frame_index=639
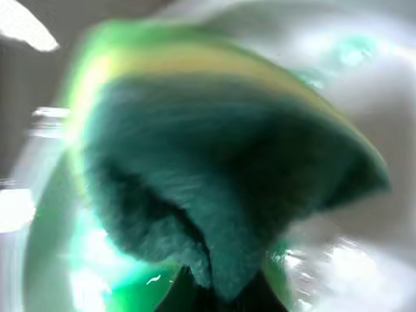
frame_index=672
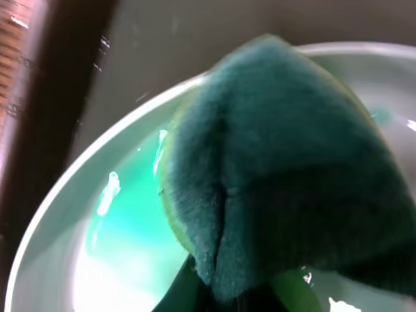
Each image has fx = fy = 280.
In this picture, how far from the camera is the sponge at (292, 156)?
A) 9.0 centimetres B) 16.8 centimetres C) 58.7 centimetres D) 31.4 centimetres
A) 9.0 centimetres
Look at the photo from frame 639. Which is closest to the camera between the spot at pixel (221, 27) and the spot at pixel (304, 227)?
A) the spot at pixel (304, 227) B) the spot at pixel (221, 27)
B) the spot at pixel (221, 27)
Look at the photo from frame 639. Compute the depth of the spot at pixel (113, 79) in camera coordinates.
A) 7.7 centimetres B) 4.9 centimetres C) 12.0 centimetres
A) 7.7 centimetres
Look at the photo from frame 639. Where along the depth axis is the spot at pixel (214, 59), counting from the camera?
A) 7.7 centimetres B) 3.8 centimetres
A) 7.7 centimetres
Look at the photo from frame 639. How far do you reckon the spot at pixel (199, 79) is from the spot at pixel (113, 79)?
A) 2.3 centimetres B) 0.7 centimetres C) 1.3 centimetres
A) 2.3 centimetres
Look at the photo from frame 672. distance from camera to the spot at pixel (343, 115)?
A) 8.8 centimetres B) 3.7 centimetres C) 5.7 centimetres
A) 8.8 centimetres
